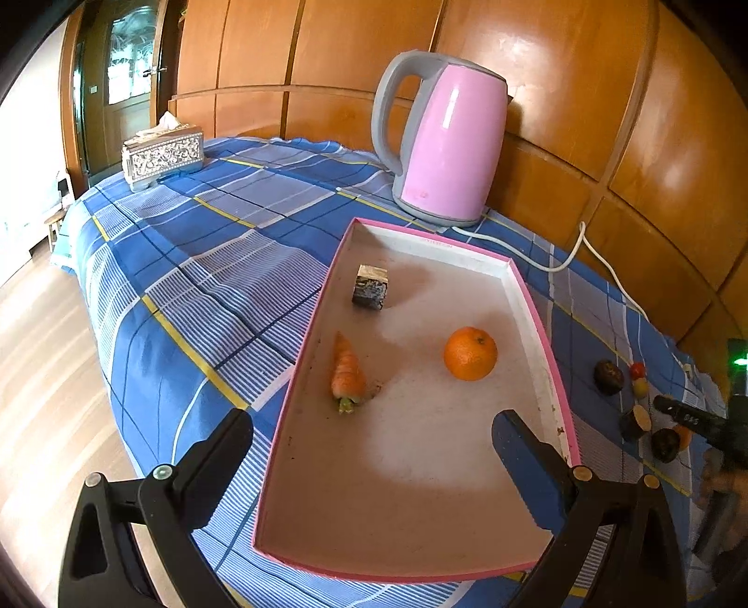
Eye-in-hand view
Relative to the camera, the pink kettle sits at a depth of 11.8 inches.
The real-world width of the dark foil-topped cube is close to 1.0 inches.
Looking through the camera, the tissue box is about 14.1 inches away.
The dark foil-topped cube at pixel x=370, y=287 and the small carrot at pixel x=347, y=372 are 2.9 inches apart.
